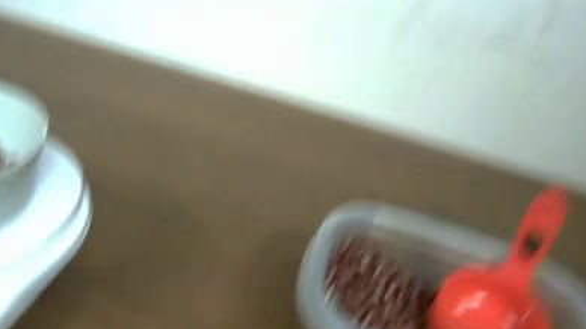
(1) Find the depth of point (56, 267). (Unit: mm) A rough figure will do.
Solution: 281 millimeters
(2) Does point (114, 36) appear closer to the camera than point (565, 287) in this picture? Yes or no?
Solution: No
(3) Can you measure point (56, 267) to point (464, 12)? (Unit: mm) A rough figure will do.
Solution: 474 millimeters
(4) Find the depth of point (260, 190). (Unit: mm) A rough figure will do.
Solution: 428 millimeters
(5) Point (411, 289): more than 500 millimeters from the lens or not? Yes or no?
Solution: No
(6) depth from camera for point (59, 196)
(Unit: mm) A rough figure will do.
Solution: 299 millimeters
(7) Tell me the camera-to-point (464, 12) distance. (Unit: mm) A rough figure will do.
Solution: 545 millimeters
